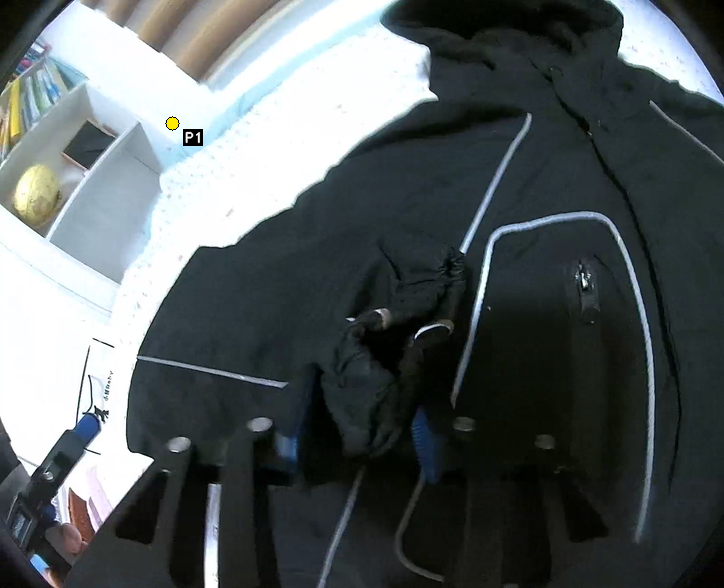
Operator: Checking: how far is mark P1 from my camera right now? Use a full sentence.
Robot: The photo places mark P1 at a depth of 516 millimetres.
